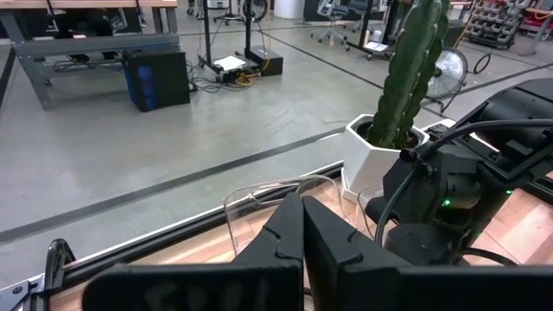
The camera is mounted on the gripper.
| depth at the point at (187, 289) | 1.4 in |
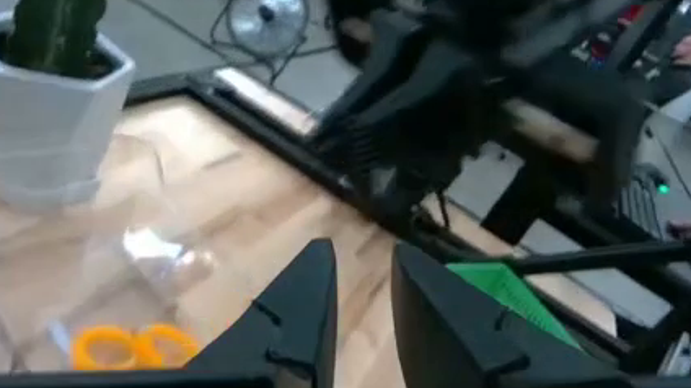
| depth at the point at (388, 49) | 10.0 in |
